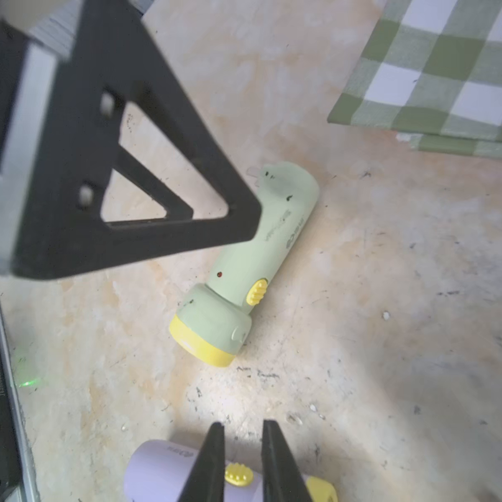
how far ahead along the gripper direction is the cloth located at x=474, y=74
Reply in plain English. The along-axis distance from the fingertips to the cloth located at x=474, y=74 works out to 11.6 centimetres.
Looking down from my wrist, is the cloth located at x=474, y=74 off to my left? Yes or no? No
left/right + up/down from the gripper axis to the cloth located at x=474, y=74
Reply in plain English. The sideways and vertical offset from the gripper's axis to the cloth located at x=474, y=74 is 12.1 centimetres right and 10.7 centimetres up.
